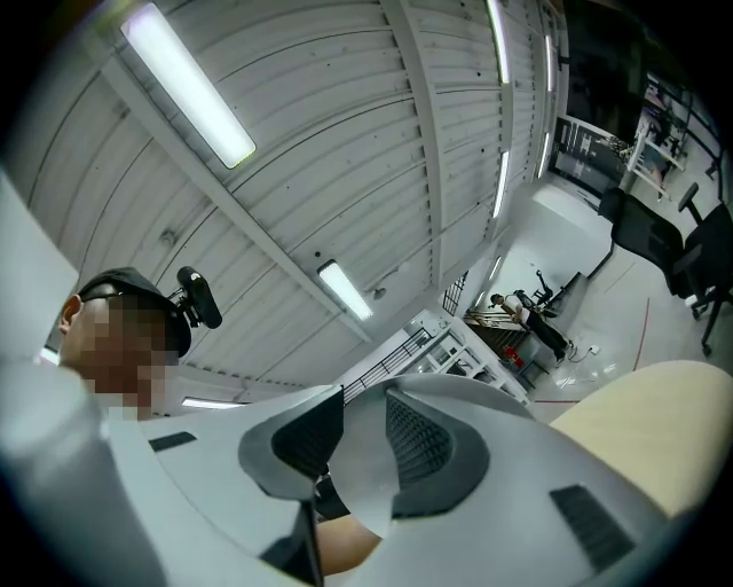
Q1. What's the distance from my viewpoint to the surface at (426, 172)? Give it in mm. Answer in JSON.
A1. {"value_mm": 1859}

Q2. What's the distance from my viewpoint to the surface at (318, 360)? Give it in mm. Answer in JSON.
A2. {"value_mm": 3490}

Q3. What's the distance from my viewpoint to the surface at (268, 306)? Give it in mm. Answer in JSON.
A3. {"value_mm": 1952}

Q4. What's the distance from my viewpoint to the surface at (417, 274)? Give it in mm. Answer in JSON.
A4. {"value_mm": 3348}

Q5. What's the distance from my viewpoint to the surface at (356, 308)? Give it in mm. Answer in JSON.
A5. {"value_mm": 2266}

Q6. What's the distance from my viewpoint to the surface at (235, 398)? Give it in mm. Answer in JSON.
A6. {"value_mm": 2389}

